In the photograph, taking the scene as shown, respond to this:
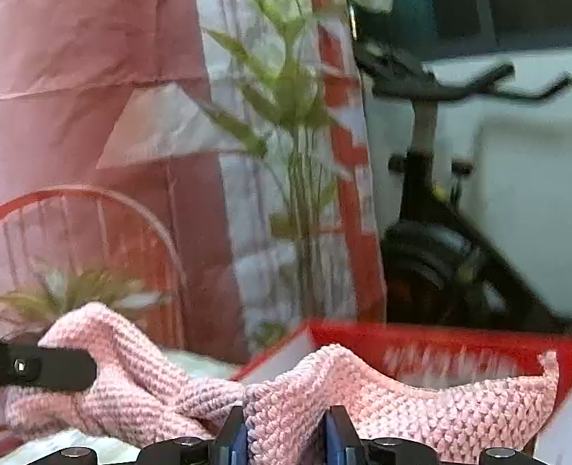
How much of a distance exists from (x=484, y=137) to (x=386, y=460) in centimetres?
139.6

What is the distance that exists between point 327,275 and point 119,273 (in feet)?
1.54

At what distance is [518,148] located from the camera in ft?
4.16

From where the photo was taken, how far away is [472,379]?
45.1cm

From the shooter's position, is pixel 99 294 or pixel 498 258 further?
pixel 498 258

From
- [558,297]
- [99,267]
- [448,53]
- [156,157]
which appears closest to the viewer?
[99,267]

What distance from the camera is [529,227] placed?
127.9cm

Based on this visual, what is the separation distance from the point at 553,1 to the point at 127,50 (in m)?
1.17

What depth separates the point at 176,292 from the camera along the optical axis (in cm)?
85.1

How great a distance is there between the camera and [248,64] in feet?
3.04

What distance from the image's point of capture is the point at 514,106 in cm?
125.6

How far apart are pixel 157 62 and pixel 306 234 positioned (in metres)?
0.45

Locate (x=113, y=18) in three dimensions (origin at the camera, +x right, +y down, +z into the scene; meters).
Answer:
(-0.272, -0.350, 0.741)

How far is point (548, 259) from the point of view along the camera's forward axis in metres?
1.25

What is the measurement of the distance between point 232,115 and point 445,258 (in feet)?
1.96

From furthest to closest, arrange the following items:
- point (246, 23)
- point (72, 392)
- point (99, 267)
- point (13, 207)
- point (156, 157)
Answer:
point (246, 23)
point (156, 157)
point (99, 267)
point (13, 207)
point (72, 392)

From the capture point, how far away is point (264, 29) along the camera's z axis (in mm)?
944

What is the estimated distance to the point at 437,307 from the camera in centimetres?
119.6

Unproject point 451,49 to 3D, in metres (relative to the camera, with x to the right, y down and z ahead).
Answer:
(0.523, -0.599, 1.513)

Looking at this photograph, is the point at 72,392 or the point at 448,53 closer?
the point at 72,392

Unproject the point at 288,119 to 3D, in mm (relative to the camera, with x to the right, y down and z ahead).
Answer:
(5, -224, 996)

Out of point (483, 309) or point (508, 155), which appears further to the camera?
point (508, 155)

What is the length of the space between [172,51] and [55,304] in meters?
0.45
